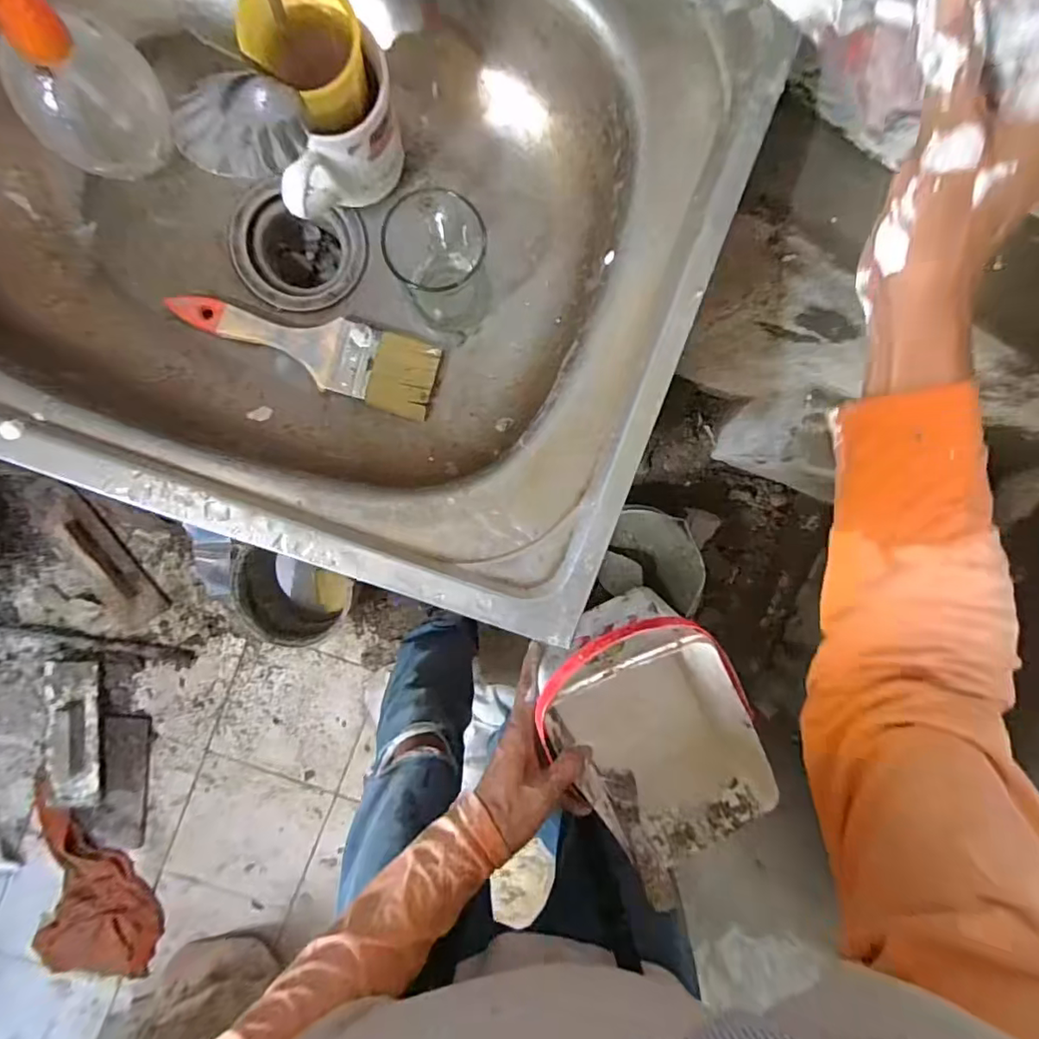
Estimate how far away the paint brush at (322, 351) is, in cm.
45.2
